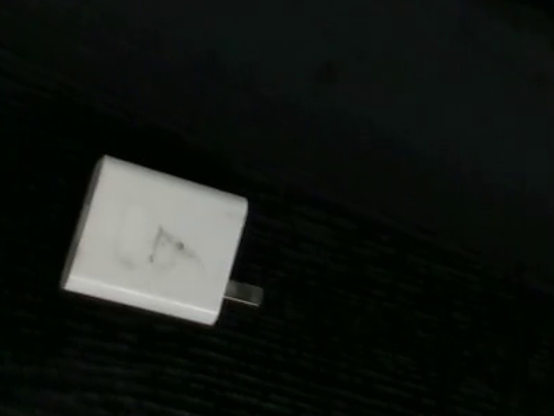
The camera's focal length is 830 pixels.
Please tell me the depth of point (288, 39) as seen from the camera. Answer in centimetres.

approx. 38.2 centimetres

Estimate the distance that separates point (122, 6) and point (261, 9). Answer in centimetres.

approx. 6.2 centimetres

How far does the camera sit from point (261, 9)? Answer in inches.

approx. 14.9 inches

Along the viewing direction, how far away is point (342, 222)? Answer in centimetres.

approx. 35.9 centimetres

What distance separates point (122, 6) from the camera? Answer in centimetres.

approx. 35.6 centimetres

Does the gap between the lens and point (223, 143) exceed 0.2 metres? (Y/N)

Y

